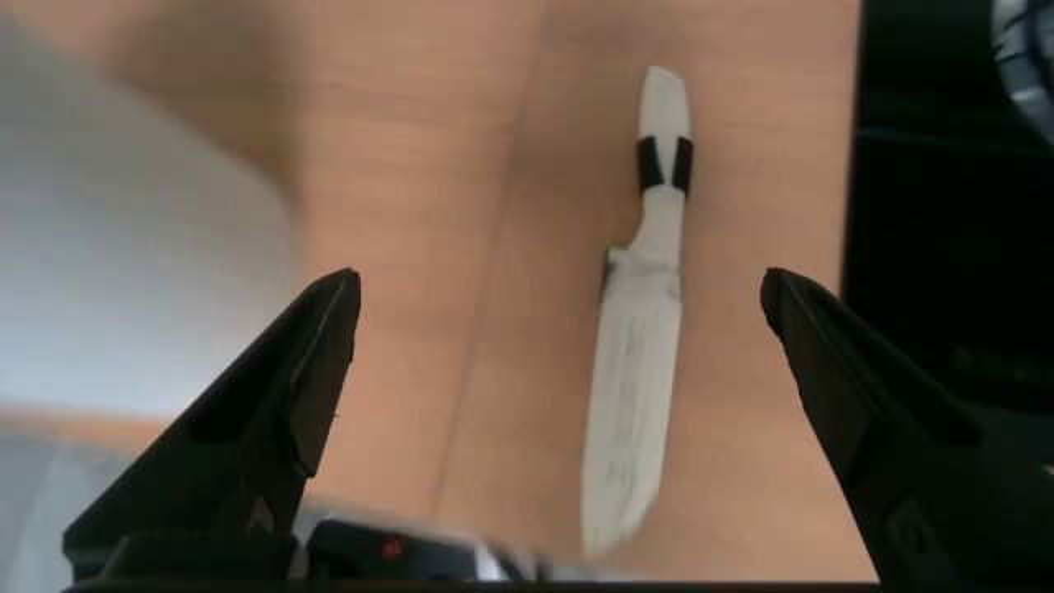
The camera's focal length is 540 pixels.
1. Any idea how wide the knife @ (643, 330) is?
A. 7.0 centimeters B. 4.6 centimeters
B
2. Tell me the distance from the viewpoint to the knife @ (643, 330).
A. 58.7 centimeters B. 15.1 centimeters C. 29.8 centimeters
C
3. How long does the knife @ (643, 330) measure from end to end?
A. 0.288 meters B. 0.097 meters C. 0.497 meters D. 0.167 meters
A
